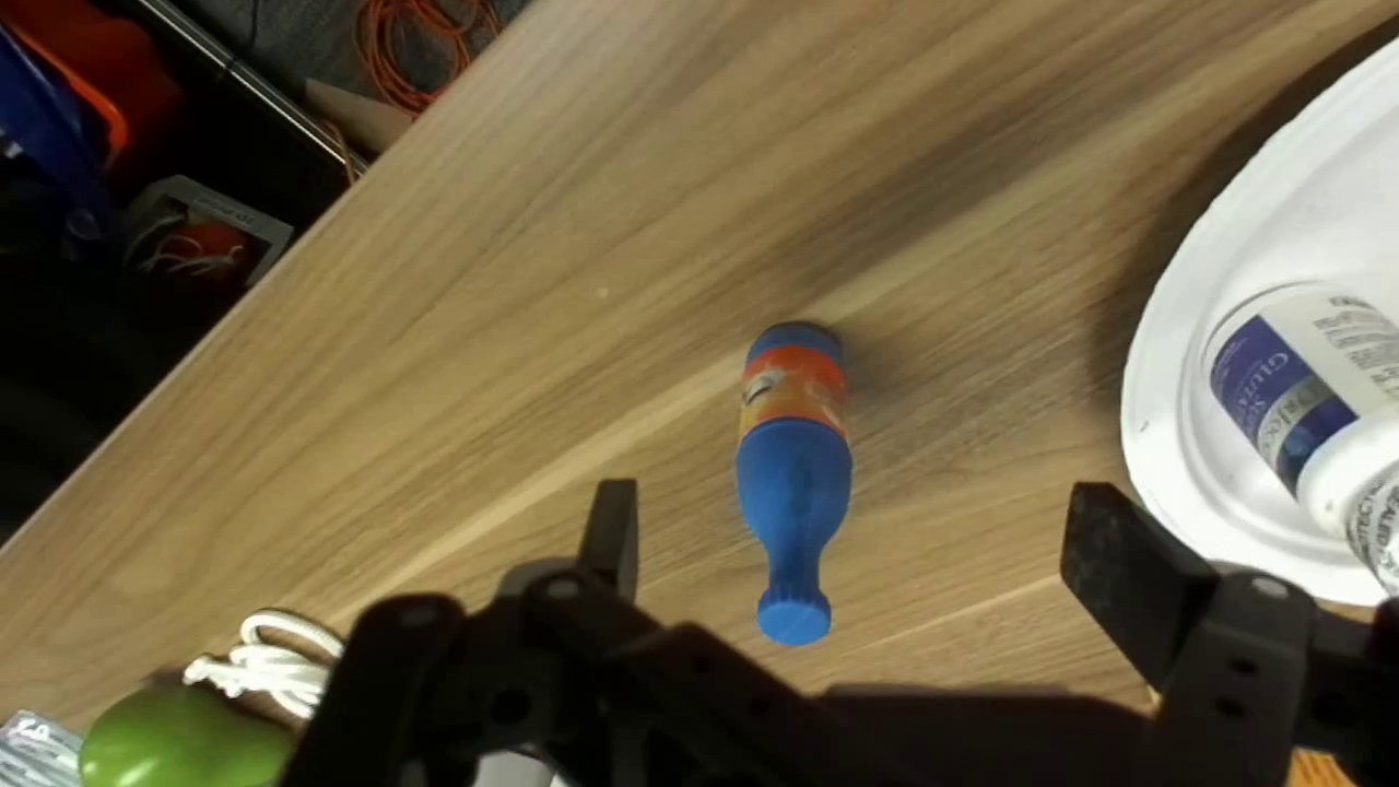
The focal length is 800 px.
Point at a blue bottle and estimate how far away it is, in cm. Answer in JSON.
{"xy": [794, 451], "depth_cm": 21.4}
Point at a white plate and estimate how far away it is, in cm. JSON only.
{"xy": [1298, 225], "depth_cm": 22.5}
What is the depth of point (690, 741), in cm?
8.3
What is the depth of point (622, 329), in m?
0.273
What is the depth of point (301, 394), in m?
0.308
